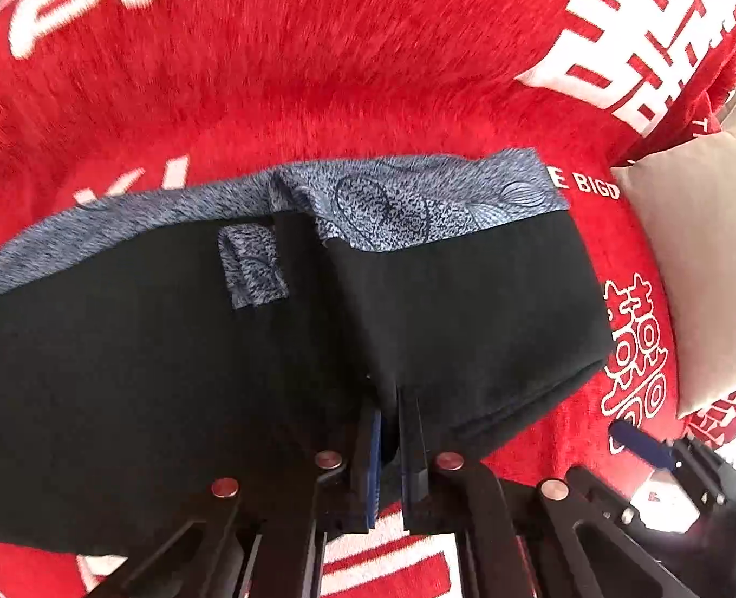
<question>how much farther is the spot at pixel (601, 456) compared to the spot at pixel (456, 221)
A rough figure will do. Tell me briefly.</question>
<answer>0.06 metres more distance.</answer>
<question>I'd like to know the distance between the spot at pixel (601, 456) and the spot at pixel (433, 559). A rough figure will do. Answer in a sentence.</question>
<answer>It comes to 0.18 metres.</answer>
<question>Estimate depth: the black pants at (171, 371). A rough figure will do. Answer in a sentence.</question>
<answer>It's roughly 0.14 metres from the lens.</answer>
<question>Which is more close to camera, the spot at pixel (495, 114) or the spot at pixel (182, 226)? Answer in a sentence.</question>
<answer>The closer one is the spot at pixel (182, 226).</answer>
